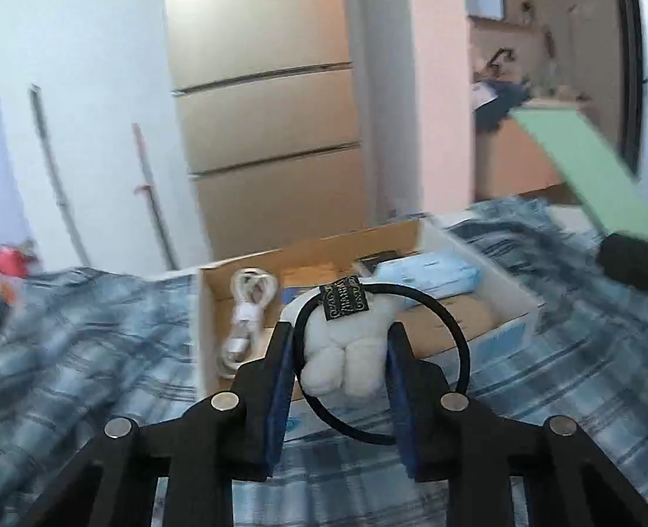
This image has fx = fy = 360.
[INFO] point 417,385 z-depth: 8.7cm.
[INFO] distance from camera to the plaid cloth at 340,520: 15.8cm.
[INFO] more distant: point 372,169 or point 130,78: Point 372,169.
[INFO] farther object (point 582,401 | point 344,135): Point 344,135.
